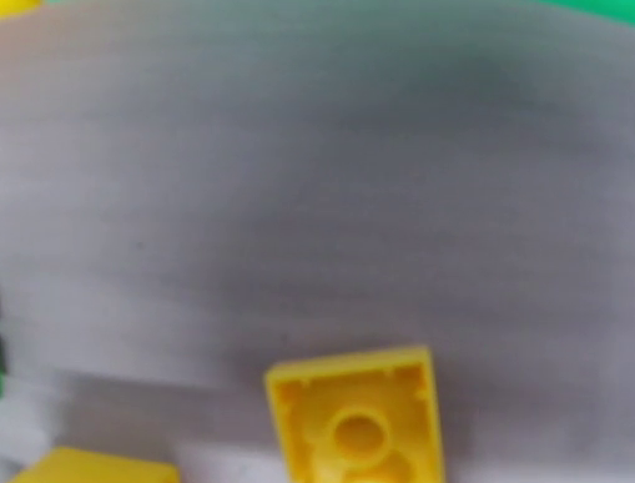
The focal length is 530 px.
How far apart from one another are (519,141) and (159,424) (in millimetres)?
104

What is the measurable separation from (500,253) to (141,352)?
0.08 meters

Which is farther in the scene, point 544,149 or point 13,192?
point 13,192

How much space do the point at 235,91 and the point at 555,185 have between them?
7.0 cm

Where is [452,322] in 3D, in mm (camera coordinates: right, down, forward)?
(27, 16, 104)

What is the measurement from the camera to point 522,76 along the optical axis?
0.323ft

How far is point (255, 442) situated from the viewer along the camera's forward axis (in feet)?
0.37

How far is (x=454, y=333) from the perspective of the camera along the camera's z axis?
10.4 centimetres

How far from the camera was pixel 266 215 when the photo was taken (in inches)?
4.29

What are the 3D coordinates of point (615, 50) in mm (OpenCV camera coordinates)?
(64, -43, 94)

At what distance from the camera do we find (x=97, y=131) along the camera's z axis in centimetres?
11.5

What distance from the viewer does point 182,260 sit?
0.11m

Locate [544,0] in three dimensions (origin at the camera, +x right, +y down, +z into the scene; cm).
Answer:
(3.6, -4.0, 7.3)

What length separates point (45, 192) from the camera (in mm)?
118

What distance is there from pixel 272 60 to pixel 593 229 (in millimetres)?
76

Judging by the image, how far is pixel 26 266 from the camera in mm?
121

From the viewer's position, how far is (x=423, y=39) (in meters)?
0.10

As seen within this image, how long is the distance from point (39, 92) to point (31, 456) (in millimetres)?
101
